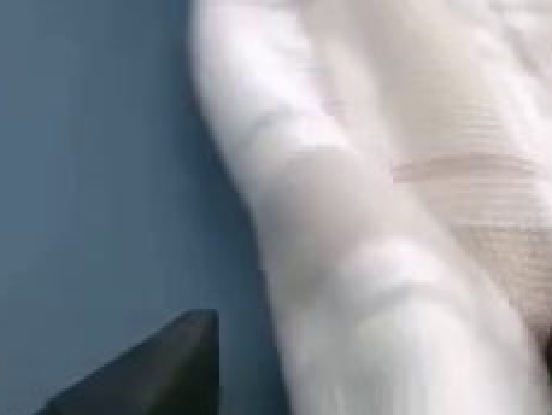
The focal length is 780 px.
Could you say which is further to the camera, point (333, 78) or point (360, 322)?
point (333, 78)

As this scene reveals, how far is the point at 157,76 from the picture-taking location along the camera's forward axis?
0.178 meters

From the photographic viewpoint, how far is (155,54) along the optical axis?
0.603 ft

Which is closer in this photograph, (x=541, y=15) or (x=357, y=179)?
(x=357, y=179)

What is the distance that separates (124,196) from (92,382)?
0.239 feet

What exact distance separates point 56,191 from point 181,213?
24 mm

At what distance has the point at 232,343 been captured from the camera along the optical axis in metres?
0.128

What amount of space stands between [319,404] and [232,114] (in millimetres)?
62

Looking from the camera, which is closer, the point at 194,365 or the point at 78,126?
the point at 194,365

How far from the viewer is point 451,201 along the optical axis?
0.132 metres

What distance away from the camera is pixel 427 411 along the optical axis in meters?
0.093

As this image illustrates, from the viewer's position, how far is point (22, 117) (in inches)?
6.52

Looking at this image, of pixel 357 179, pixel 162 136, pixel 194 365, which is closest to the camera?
pixel 194 365

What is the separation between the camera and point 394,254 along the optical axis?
0.110 m

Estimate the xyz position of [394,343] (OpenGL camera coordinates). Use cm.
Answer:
(1.5, -1.8, -10.0)

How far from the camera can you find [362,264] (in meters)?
0.111

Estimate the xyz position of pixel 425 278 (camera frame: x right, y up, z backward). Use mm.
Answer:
(21, -10, -107)

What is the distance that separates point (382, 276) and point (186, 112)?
0.249 ft

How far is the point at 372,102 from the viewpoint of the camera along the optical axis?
15.0 cm

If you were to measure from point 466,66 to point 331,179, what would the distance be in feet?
0.142

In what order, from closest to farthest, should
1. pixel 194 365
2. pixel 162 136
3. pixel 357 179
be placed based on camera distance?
pixel 194 365 → pixel 357 179 → pixel 162 136

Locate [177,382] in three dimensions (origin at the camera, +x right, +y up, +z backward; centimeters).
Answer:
(-1.0, -1.8, -8.1)

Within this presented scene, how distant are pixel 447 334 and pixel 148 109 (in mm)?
93
